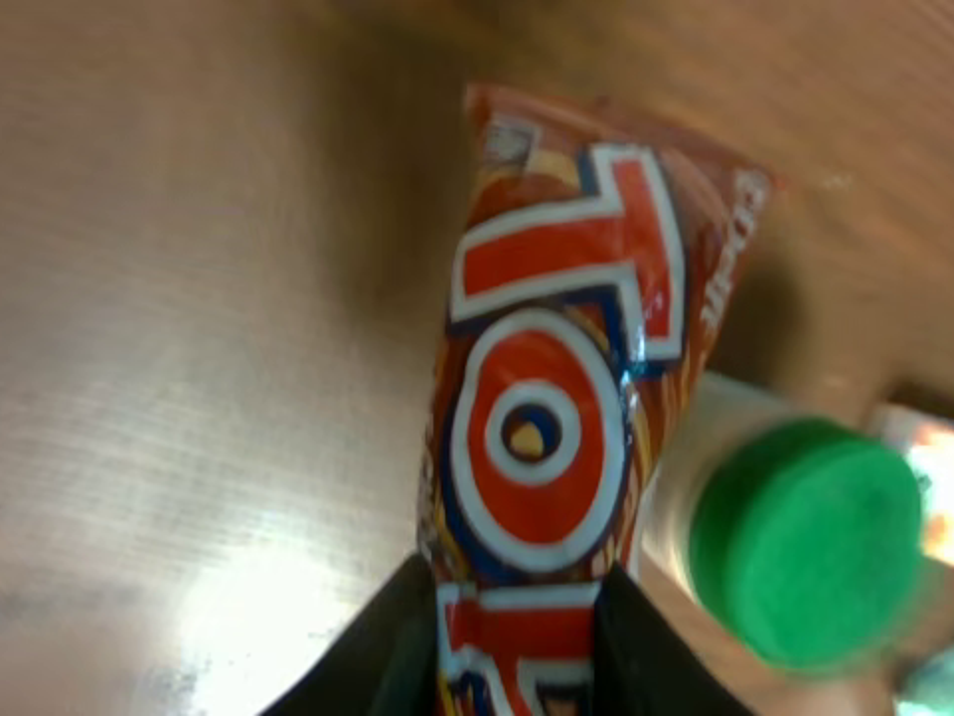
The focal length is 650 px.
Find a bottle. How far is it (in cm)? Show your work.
Location: (784, 528)
Opposite edges: (734, 631), (838, 423)
Size in pixels = √((838 - 734)² + (631 - 423)²) = 233 px
Actual size ≈ 6.1 cm
Depth = focal length × actual size / size in pixels = 650 × 6.1 / 233 = 17.0 cm
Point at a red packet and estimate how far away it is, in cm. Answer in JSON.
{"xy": [615, 201], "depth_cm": 8.0}
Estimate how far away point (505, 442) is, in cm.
7.3
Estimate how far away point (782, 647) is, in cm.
16.8
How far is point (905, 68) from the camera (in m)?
0.247
